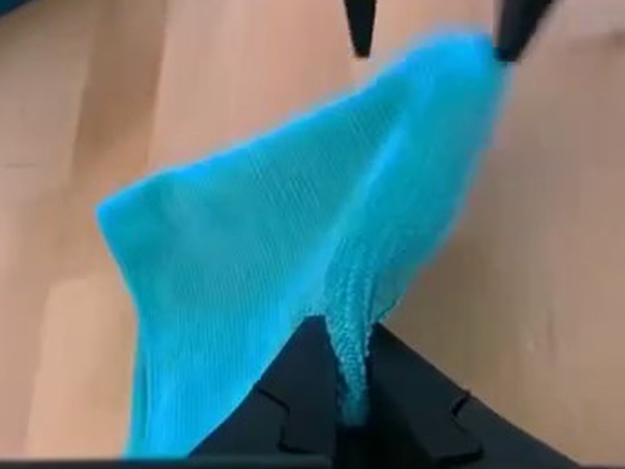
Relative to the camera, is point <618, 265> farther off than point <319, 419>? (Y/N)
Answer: Y
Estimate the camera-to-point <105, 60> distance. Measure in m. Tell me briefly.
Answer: The camera is 0.299 m from point <105, 60>.
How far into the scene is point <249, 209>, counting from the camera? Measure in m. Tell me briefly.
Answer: It's roughly 0.201 m from the lens.
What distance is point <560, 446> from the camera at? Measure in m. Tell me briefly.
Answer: Somewhere near 0.157 m.
